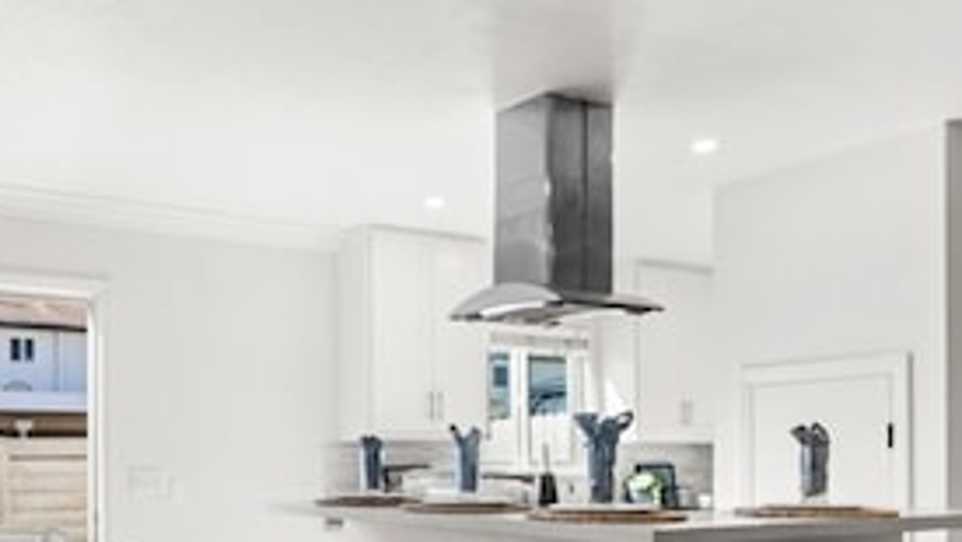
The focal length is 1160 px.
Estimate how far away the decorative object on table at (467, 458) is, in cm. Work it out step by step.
Endpoints: (464, 426), (471, 494)
Physical size ≈ 22.0 cm
Size in the image = √((471 - 464)² + (494 - 426)²) = 68 px
Depth = focal length × physical size / size in the image = 1160 × 22.0 / 68 = 375.3 cm
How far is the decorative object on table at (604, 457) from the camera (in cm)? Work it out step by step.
Endpoints: (604, 414), (607, 503)
Physical size ≈ 24.4 cm
Size in the image = √((607 - 604)² + (503 - 414)²) = 89 px
Depth = focal length × physical size / size in the image = 1160 × 24.4 / 89 = 318.0 cm
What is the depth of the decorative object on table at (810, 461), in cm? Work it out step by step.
Endpoints: (808, 422), (819, 500)
Physical size ≈ 20.7 cm
Size in the image = √((819 - 808)² + (500 - 422)²) = 79 px
Depth = focal length × physical size / size in the image = 1160 × 20.7 / 79 = 303.9 cm
